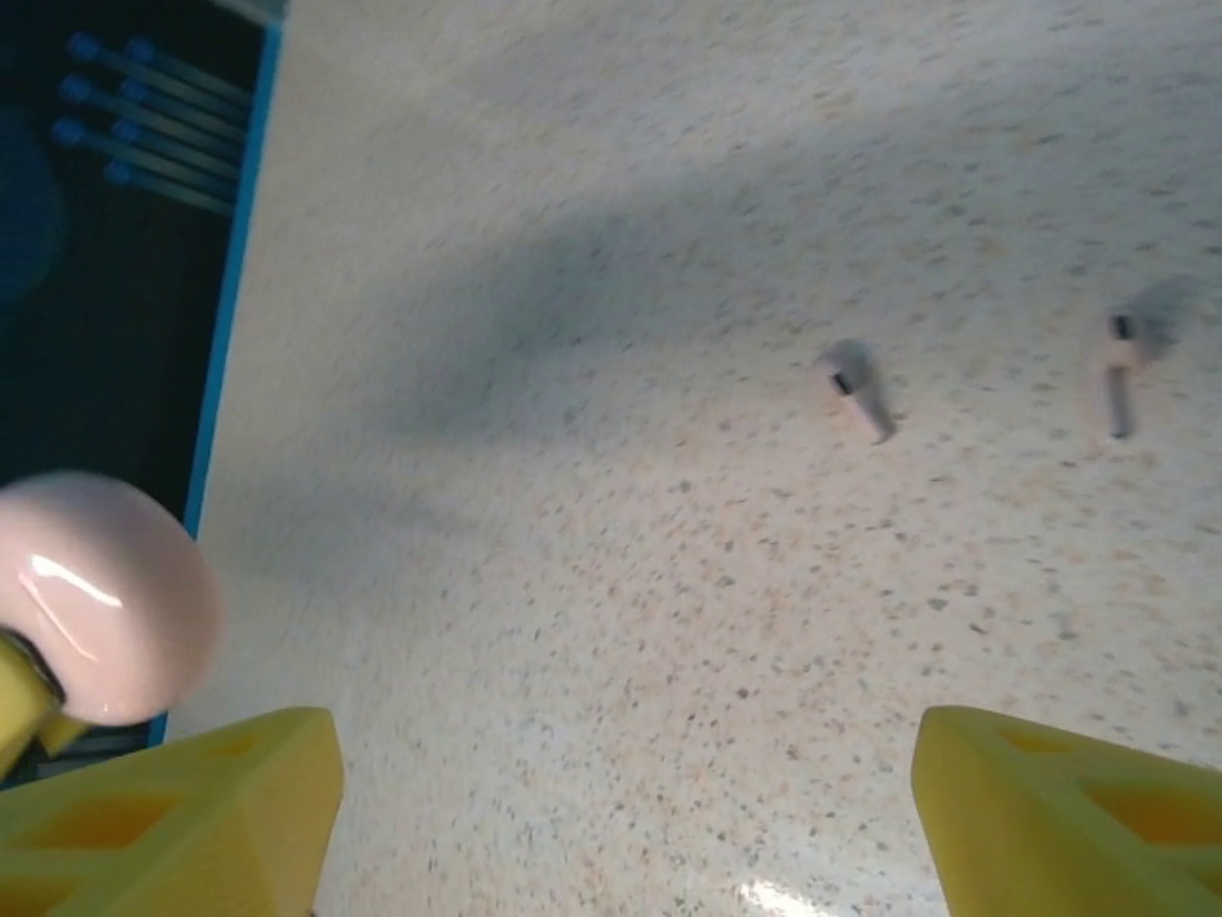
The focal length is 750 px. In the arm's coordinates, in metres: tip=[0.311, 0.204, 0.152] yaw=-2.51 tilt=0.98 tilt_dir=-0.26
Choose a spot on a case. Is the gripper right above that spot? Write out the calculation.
Case: pixel (92, 597)
Where the gripper would land: (994, 690)
Error right in the picture ~ -0.082 m
Error up in the picture ~ 0.020 m
Picture right, in the arm's axes = (cos(yaw), sin(yaw)) = (cos(-2.51), sin(-2.51)) = (-0.807, -0.590)
Picture up, in the arm's axes = (-sin(yaw), cos(yaw)) = (0.590, -0.807)
Move = error right * picture right + error up * picture up = -0.082 * (-0.807, -0.590) + 0.020 * (0.590, -0.807) = (0.078, 0.032) m
Goal = tip + move = (0.311, 0.204) + (0.078, 0.032) = (0.389, 0.236) m
Distance to move = sqrt(0.078**2 + 0.032**2) = 0.084 m
Lined up (within 0.02 m)? 0.084 >= 0.02, so no
